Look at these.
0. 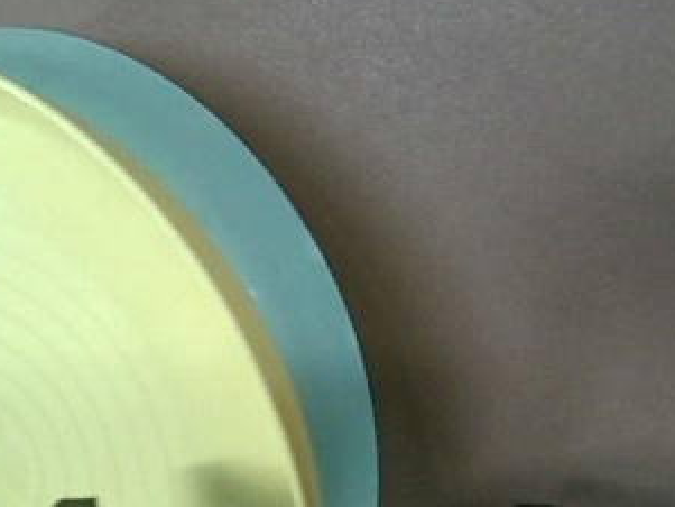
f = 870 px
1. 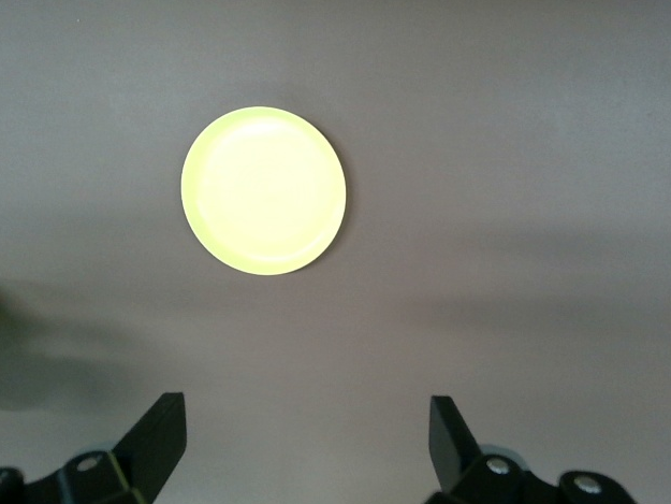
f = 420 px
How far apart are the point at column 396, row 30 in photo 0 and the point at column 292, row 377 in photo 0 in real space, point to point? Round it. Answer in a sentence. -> Taking depth into account, the point at column 396, row 30 in photo 0 and the point at column 292, row 377 in photo 0 are 7cm apart.
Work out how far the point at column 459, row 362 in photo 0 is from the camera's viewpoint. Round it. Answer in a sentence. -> In camera coordinates, the point at column 459, row 362 in photo 0 has a depth of 17cm.
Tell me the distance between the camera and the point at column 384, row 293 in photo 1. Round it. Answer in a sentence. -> The point at column 384, row 293 in photo 1 is at a depth of 49cm.
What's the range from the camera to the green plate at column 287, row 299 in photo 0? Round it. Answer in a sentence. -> Relative to the camera, the green plate at column 287, row 299 in photo 0 sits at a depth of 17cm.
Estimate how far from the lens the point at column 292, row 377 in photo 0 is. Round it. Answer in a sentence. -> The distance between the lens and the point at column 292, row 377 in photo 0 is 17cm.
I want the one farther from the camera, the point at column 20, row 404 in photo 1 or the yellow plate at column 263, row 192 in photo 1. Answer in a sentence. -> Between the point at column 20, row 404 in photo 1 and the yellow plate at column 263, row 192 in photo 1, the one lying at greater depth is the point at column 20, row 404 in photo 1.
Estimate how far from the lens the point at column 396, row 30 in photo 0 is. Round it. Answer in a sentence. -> Seen from the camera, the point at column 396, row 30 in photo 0 lies at a depth of 16cm.
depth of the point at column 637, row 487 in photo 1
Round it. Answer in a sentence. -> The camera is separated from the point at column 637, row 487 in photo 1 by 52cm.
